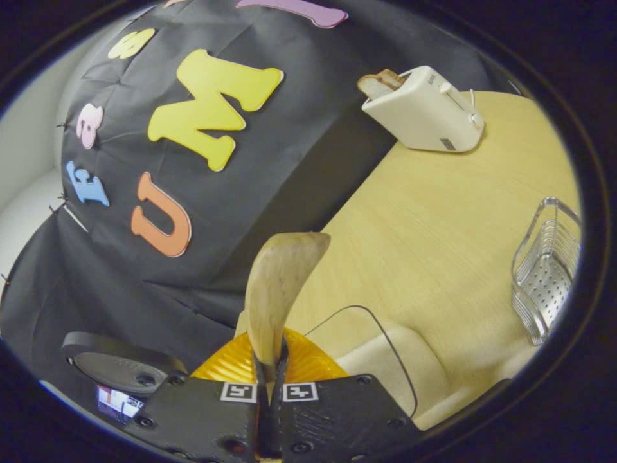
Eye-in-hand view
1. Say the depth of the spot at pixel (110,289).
approximately 636 millimeters
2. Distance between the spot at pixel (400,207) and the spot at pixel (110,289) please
approximately 1189 millimeters
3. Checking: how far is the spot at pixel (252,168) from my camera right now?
approximately 528 millimeters
